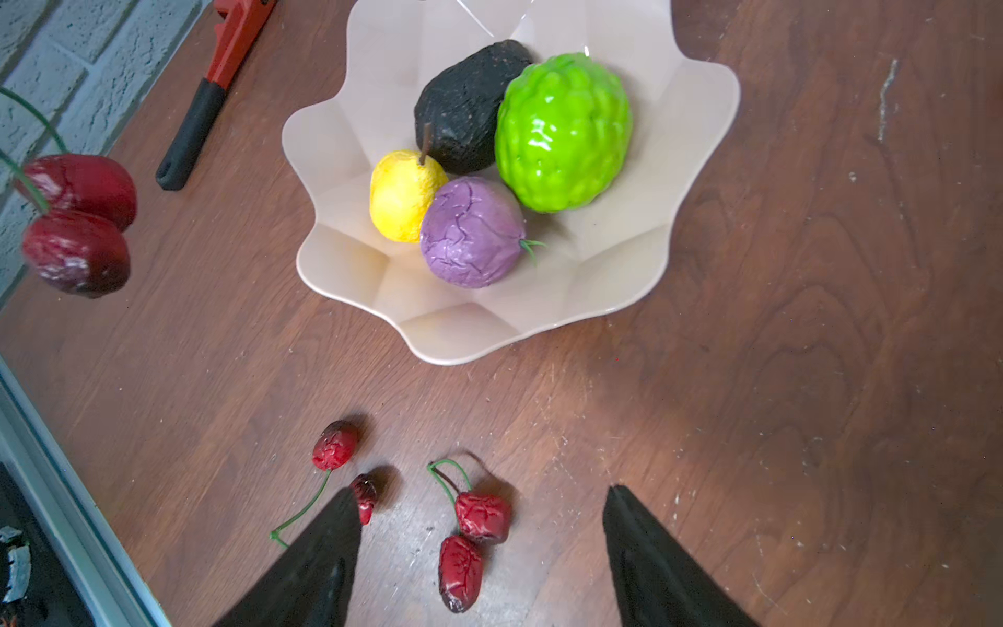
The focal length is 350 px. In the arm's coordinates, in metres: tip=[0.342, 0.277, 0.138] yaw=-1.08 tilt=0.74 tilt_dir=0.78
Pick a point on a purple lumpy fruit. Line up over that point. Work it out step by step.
Purple lumpy fruit: at (475, 225)
Where the gripper would land: (533, 444)
Error right in the image ≈ -0.017 m
Error up in the image ≈ 0.106 m
Image right, in the arm's axes = (cos(yaw), sin(yaw)) = (cos(-1.08), sin(-1.08)) = (0.471, -0.882)
Image up, in the arm's axes = (-sin(yaw), cos(yaw)) = (0.882, 0.471)
Move = error right * image right + error up * image up = -0.017 * (0.471, -0.882) + 0.106 * (0.882, 0.471) = (0.085, 0.065) m
New position = tip + move = (0.342, 0.277) + (0.085, 0.065) = (0.427, 0.342) m
Length of the move = sqrt(0.085^2 + 0.065^2) = 0.107 m
Lined up already (within 0.02 m)? 0.107 >= 0.02, so no
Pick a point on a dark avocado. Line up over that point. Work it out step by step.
Dark avocado: at (461, 99)
Where the gripper would land: (533, 444)
Error right in the image ≈ -0.027 m
Error up in the image ≈ 0.188 m
Image right, in the arm's axes = (cos(yaw), sin(yaw)) = (cos(-1.08), sin(-1.08)) = (0.471, -0.882)
Image up, in the arm's axes = (-sin(yaw), cos(yaw)) = (0.882, 0.471)
Move = error right * image right + error up * image up = -0.027 * (0.471, -0.882) + 0.188 * (0.882, 0.471) = (0.153, 0.112) m
New position = tip + move = (0.342, 0.277) + (0.153, 0.112) = (0.495, 0.389) m
Length of the move = sqrt(0.153^2 + 0.112^2) = 0.190 m
Lined up already (within 0.02 m)? 0.190 >= 0.02, so no
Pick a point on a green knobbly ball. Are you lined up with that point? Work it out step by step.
Green knobbly ball: at (566, 118)
Where the gripper would land: (533, 444)
Error right in the image ≈ 0.032 m
Error up in the image ≈ 0.146 m
Image right, in the arm's axes = (cos(yaw), sin(yaw)) = (cos(-1.08), sin(-1.08)) = (0.471, -0.882)
Image up, in the arm's axes = (-sin(yaw), cos(yaw)) = (0.882, 0.471)
Move = error right * image right + error up * image up = 0.032 * (0.471, -0.882) + 0.146 * (0.882, 0.471) = (0.144, 0.041) m
New position = tip + move = (0.342, 0.277) + (0.144, 0.041) = (0.486, 0.318) m
Length of the move = sqrt(0.144^2 + 0.041^2) = 0.150 m
Lined up (within 0.02 m)? 0.150 >= 0.02, so no
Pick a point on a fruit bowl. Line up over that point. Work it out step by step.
Fruit bowl: at (601, 264)
Where the gripper would land: (533, 444)
Error right in the image ≈ 0.045 m
Error up in the image ≈ 0.090 m
Image right, in the arm's axes = (cos(yaw), sin(yaw)) = (cos(-1.08), sin(-1.08)) = (0.471, -0.882)
Image up, in the arm's axes = (-sin(yaw), cos(yaw)) = (0.882, 0.471)
Move = error right * image right + error up * image up = 0.045 * (0.471, -0.882) + 0.090 * (0.882, 0.471) = (0.101, 0.003) m
New position = tip + move = (0.342, 0.277) + (0.101, 0.003) = (0.443, 0.280) m
Length of the move = sqrt(0.101^2 + 0.003^2) = 0.101 m
Lined up already (within 0.02 m)? 0.101 >= 0.02, so no
